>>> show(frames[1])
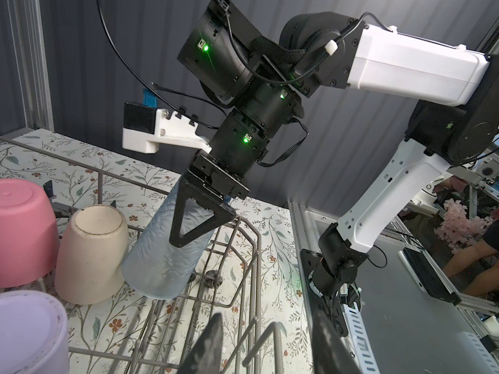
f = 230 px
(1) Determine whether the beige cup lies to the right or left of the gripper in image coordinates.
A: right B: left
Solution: B
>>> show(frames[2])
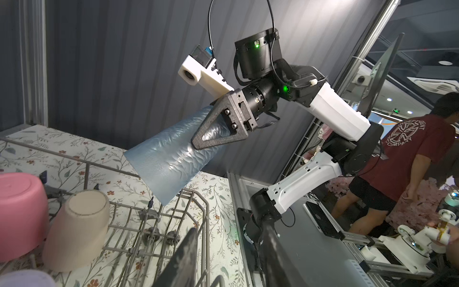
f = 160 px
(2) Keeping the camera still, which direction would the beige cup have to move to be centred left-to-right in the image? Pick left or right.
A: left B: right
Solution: B
